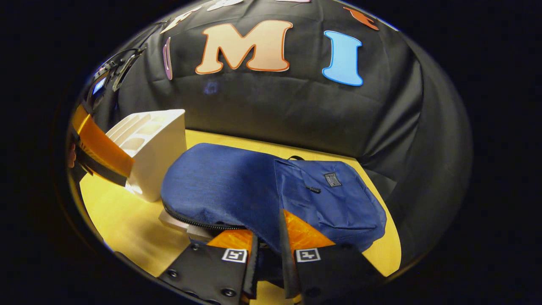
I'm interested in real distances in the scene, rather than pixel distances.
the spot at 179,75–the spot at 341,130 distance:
30.1 inches
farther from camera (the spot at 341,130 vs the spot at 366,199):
the spot at 341,130
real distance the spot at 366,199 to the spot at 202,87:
27.2 inches
